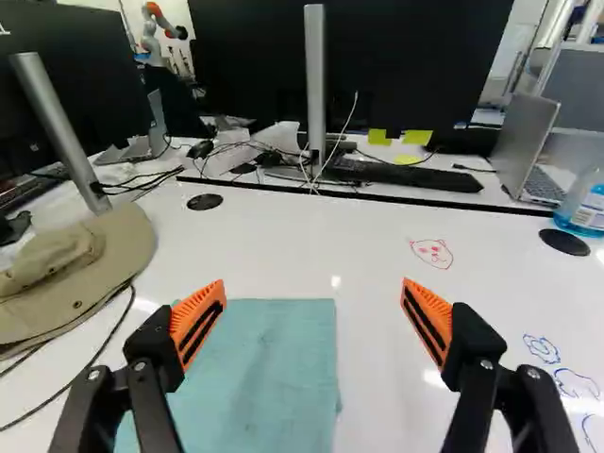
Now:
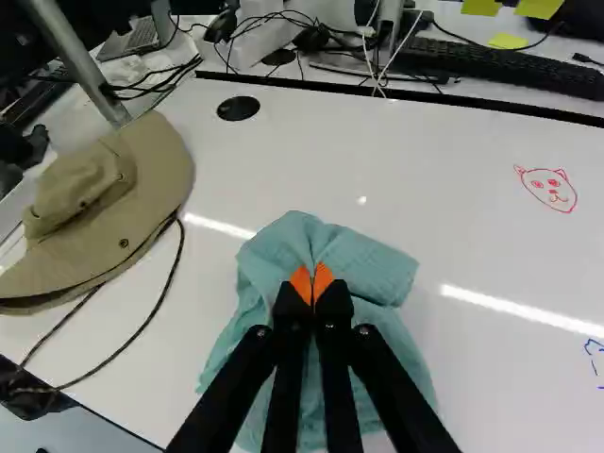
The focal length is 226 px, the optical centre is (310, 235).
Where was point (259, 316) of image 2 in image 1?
hidden
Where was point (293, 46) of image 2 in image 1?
[255, 162]
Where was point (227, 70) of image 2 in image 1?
[201, 176]
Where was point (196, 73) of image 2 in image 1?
[176, 177]
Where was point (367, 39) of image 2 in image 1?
[305, 158]
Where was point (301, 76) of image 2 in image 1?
[258, 181]
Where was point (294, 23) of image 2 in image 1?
[256, 148]
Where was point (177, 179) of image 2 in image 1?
[139, 253]
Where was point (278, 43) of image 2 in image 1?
[244, 160]
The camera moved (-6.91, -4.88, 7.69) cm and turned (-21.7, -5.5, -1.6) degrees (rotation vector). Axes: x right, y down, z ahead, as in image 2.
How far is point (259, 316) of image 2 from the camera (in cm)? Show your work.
Same point in image 1: hidden, so can't triangulate
Depth by eye ~ 17.7 cm
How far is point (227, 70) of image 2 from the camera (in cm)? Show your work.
Same point in image 1: (201, 176)
Lens distortion: small
With the camera's turn undone = (201, 176) rotated by (21.7, 5.5, 1.6) degrees = (212, 71)
Disparity in x = 212 - 227 = -15 px
Pixels from centre = 212 - 310 = -98 px
Depth = (focal length * move right - pixels from centre * move ahead) / disparity = (226 * (-6.91) - (-98) * 7.69) / (-15) = (-1561.66 - (-753.62)) / (-15) = -808.04 / (-15) = 53.9 cm
